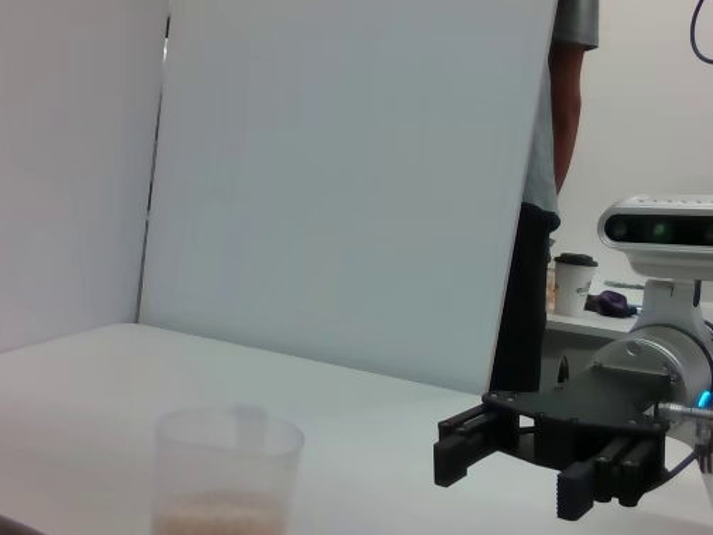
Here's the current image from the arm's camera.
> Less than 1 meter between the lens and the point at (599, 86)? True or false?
False
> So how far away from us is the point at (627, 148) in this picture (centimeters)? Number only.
237.2
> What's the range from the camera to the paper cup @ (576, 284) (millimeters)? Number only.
2109
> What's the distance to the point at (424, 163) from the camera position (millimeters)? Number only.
866
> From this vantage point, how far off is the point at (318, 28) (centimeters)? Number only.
88.6
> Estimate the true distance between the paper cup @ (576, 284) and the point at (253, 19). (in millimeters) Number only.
1396
